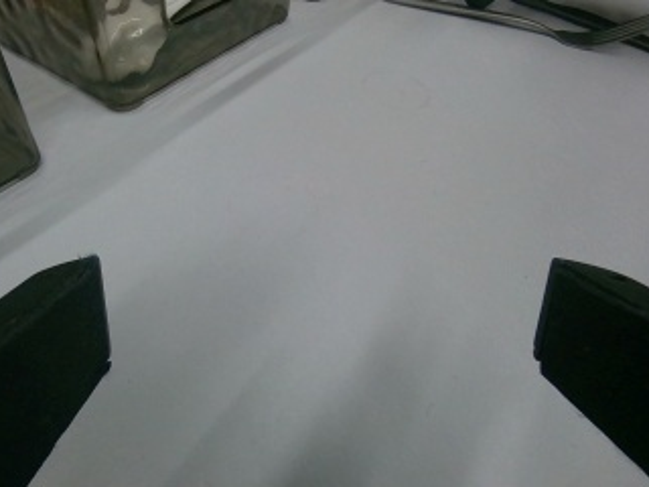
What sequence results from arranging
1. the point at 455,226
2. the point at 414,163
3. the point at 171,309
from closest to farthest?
the point at 171,309, the point at 455,226, the point at 414,163

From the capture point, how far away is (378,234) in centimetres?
19.3

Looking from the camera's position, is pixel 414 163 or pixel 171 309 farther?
pixel 414 163

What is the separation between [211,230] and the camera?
0.584 feet

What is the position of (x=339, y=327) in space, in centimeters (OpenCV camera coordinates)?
(0.5, 3.1, 16.2)

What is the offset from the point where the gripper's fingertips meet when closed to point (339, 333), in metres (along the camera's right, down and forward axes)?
(0.007, 0.025, 0.046)

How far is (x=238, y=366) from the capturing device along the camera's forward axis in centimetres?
14.6

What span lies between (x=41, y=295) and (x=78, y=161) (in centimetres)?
14.5

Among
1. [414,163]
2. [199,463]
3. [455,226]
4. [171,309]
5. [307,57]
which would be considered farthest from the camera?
[307,57]

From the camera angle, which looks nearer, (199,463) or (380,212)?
(199,463)

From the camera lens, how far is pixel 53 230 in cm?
16.4

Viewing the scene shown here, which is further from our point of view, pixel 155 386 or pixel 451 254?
pixel 451 254

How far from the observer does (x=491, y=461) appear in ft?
0.469

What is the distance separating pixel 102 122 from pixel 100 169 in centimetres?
3.3

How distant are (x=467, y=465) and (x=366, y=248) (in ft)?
0.281

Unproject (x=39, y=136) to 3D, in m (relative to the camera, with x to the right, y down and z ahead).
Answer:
(-0.133, -0.050, 0.193)

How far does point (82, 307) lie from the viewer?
0.075 meters

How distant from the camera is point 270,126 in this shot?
8.87 inches

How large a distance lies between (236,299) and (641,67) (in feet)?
1.109

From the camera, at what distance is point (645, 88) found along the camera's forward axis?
313 millimetres

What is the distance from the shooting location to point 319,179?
0.208 meters

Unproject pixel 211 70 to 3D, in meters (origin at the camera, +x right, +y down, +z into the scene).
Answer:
(-0.065, -0.100, 0.247)

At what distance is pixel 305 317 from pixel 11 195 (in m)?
0.132

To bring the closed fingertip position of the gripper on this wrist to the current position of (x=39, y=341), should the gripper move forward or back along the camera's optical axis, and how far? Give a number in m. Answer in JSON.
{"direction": "back", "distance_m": 0.051}

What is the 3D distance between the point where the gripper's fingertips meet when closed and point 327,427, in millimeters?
56

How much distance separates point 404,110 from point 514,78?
0.094 meters

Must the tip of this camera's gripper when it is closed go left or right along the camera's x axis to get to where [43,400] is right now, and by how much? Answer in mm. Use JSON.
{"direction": "left", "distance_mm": 42}
